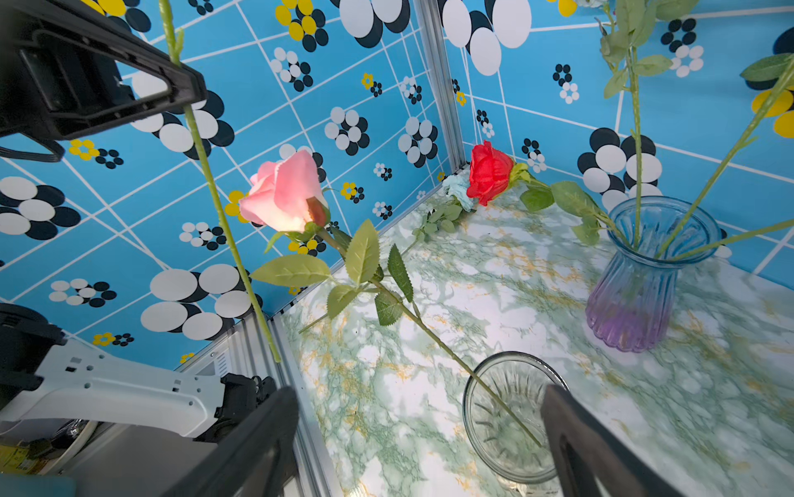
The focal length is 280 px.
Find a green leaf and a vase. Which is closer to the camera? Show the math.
Green leaf: at (296, 270), depth ≈ 22.4 cm
Vase: at (630, 302), depth ≈ 36.6 cm
Comparison: 22.4 < 36.6
Closer to the camera: green leaf
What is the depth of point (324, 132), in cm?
64.3
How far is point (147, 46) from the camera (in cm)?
16.6
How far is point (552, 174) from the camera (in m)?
0.662
